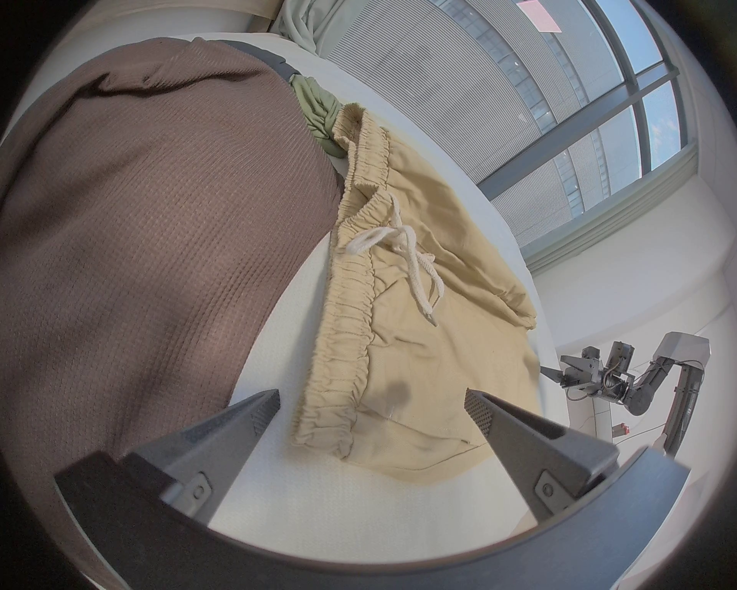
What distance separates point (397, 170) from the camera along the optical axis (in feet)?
0.52

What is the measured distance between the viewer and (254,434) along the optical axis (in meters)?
0.06

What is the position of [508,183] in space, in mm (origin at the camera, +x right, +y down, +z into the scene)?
(939, -750, 1055)

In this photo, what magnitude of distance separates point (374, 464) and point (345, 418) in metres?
0.04

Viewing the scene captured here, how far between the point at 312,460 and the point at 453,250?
0.644ft

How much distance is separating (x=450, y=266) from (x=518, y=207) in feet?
5.21

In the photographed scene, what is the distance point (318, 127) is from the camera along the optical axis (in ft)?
0.58

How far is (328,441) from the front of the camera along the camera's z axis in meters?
0.08

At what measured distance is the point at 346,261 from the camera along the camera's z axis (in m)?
0.13

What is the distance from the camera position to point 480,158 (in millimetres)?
1059

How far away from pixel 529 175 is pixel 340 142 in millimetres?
1530

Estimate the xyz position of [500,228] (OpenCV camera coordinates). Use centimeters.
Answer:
(68.0, -34.1, 87.5)

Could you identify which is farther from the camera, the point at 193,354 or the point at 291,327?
the point at 291,327

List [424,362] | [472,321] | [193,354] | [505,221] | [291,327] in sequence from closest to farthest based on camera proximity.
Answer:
[193,354] < [291,327] < [424,362] < [472,321] < [505,221]

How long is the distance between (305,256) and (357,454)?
0.12m

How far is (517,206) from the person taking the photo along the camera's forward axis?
47.22 inches

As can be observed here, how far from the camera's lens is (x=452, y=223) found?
0.17m

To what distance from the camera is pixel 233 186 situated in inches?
3.05

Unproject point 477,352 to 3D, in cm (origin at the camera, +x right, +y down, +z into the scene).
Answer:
(12.6, 6.6, 20.7)

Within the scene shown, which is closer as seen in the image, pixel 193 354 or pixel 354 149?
pixel 193 354

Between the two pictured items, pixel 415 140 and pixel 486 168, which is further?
pixel 486 168

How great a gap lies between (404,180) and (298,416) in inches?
7.49

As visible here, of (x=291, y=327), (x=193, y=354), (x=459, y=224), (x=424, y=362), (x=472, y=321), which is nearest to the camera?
(x=193, y=354)
